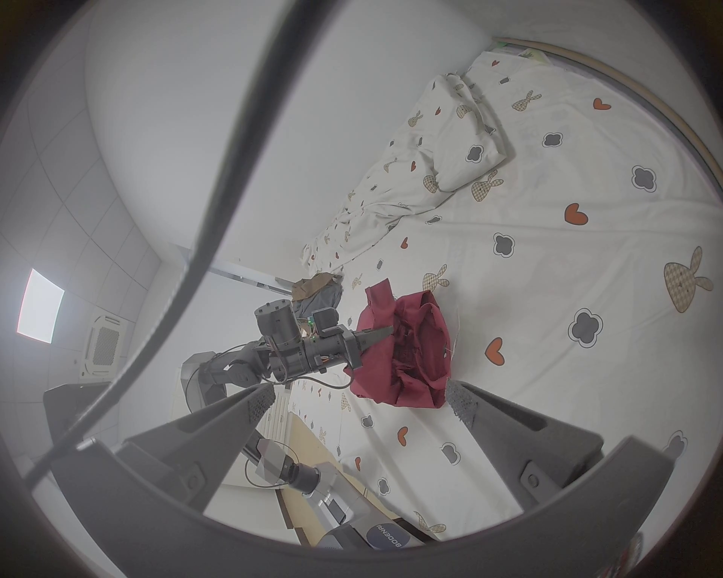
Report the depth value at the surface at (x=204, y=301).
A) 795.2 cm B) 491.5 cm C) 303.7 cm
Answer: C)
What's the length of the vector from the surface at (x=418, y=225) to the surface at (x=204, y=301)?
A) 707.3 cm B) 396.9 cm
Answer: B)
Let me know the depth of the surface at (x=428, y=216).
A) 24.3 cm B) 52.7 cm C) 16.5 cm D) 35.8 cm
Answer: B)
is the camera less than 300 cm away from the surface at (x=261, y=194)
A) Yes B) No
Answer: A)
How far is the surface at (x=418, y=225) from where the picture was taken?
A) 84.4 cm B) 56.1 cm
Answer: B)
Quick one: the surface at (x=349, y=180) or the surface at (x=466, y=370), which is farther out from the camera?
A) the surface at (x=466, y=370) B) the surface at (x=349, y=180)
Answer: B)
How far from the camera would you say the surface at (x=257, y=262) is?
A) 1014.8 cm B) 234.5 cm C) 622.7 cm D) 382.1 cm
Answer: B)
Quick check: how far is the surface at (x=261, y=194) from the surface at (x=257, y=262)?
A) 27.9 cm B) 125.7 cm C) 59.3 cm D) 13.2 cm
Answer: B)
